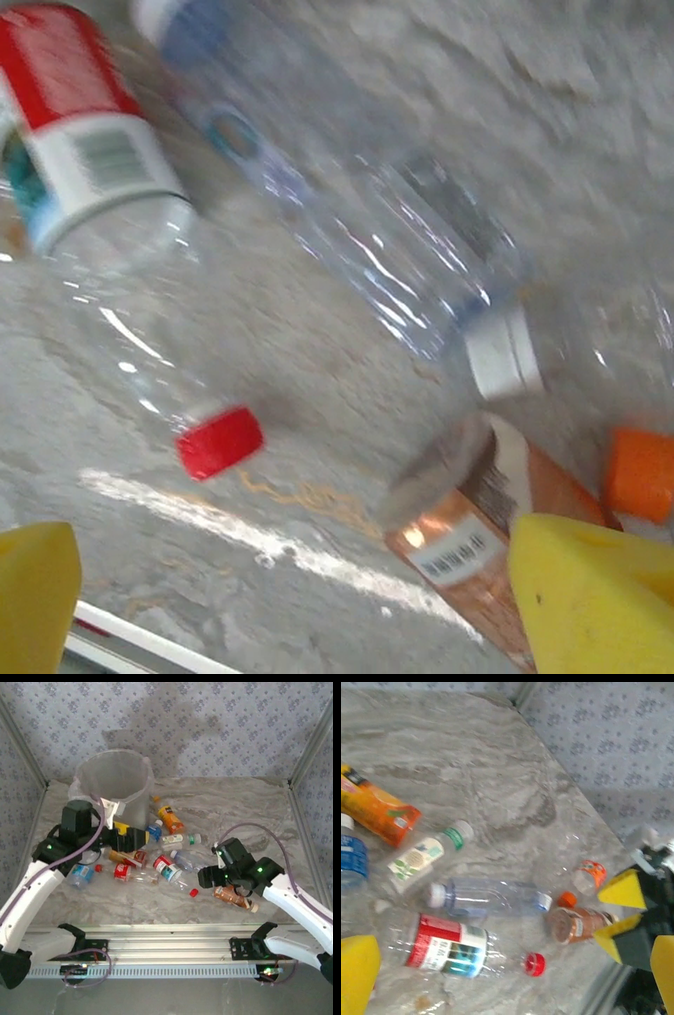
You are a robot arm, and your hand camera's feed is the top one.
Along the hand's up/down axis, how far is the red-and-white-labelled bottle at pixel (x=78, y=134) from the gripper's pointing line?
5.5 centimeters up.
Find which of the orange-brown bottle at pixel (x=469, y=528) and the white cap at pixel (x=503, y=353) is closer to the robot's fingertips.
The orange-brown bottle is nearer.
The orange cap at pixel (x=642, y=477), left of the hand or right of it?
Hmm, right.
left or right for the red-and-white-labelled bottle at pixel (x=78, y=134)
Easy: left.
